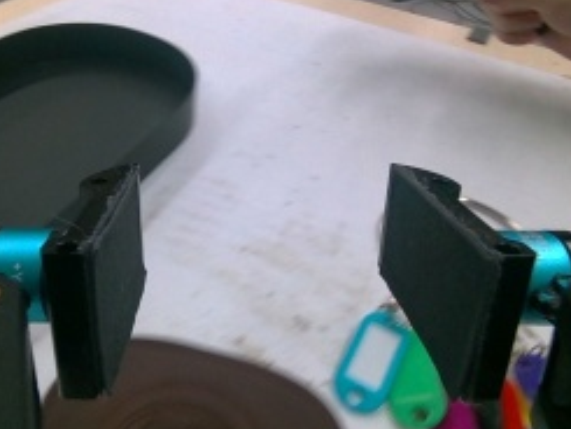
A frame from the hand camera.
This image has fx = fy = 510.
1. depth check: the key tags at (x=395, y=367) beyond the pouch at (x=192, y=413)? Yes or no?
Yes
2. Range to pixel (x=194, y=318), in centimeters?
Roughly 23 centimeters
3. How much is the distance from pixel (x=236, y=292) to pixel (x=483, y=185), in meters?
Roughly 0.19 meters
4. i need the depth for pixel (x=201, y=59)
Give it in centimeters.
Roughly 42 centimeters
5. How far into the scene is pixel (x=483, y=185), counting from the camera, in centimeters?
Roughly 35 centimeters
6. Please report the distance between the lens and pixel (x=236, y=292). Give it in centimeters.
Roughly 25 centimeters
